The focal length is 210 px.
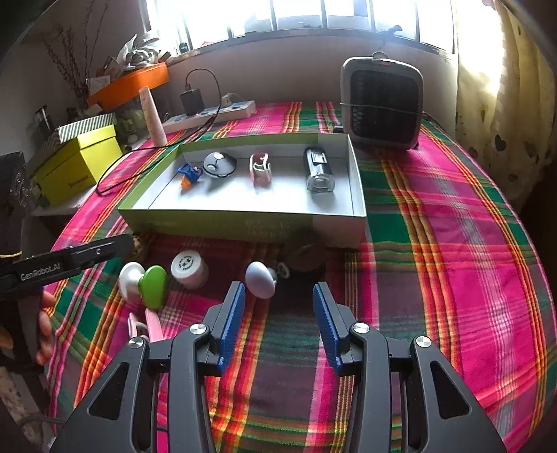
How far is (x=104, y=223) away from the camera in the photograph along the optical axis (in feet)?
0.786

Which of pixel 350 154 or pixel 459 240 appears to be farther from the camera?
pixel 350 154

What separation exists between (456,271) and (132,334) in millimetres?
256

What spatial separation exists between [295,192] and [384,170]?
120mm

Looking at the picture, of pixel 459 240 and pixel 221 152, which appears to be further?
pixel 221 152

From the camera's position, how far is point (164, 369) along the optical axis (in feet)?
0.196

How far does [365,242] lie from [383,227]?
2.7 cm

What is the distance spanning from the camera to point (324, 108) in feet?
1.387

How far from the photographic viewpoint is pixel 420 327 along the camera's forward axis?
0.111 meters

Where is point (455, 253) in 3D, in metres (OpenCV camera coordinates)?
(0.160, 0.018, 0.142)

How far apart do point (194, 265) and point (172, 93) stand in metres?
0.699

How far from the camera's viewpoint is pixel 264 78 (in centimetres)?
50.1

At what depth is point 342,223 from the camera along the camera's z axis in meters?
0.143

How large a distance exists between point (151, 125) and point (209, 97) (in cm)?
29.3

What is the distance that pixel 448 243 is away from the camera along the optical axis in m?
0.150

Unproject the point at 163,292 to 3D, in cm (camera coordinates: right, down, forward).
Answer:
(-8.8, 4.6, 14.5)

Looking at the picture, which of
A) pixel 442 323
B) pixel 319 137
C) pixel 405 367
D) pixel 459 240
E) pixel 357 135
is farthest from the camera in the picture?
pixel 357 135

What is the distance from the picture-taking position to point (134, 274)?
0.140 meters

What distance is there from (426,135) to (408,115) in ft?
0.520

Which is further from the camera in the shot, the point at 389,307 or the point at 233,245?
the point at 233,245

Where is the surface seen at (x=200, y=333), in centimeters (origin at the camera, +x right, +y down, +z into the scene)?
(-2.9, 3.8, 7.2)

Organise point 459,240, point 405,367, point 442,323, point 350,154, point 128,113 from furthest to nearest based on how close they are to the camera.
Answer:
point 128,113
point 350,154
point 459,240
point 442,323
point 405,367

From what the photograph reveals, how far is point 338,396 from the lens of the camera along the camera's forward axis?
9.5cm
